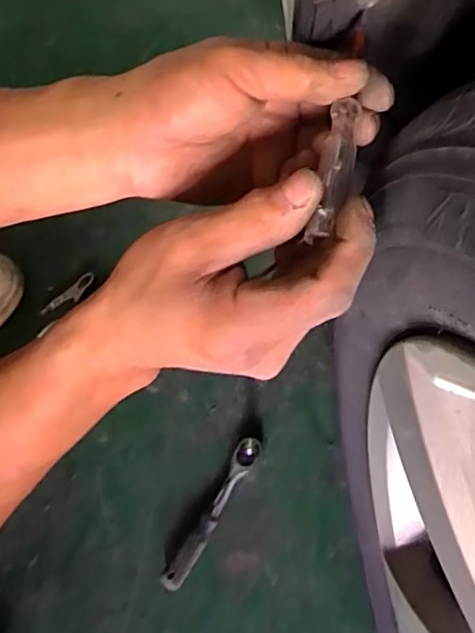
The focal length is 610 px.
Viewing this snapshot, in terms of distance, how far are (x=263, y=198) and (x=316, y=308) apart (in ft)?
0.175

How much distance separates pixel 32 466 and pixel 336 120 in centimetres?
22.7

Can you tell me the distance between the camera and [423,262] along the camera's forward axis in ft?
0.756

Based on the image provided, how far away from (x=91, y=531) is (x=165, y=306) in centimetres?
43.7

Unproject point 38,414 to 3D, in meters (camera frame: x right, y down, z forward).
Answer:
(-0.094, 0.045, 0.308)

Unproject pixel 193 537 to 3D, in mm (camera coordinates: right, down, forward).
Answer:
(-39, 202, 601)

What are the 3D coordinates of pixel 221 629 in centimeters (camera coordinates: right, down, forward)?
(-1.1, 27.4, 58.0)

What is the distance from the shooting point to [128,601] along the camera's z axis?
1.962 ft

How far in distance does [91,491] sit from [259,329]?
0.458 metres

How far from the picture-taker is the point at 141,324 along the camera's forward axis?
0.269m

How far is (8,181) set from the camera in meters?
0.306

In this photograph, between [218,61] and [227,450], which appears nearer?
[218,61]

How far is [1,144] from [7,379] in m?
0.114

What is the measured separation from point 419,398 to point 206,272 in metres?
0.123

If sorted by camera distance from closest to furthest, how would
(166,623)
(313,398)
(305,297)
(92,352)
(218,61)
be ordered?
(305,297), (218,61), (92,352), (166,623), (313,398)

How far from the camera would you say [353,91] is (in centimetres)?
26.9

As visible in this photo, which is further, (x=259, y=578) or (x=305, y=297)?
(x=259, y=578)

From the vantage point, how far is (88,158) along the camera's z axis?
29.4cm

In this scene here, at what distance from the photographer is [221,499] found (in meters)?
0.616

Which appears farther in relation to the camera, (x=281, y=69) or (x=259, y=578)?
(x=259, y=578)

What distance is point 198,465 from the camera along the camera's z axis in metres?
0.638

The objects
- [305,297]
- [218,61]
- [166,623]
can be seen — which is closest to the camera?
[305,297]

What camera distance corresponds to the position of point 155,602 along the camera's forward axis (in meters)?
0.595
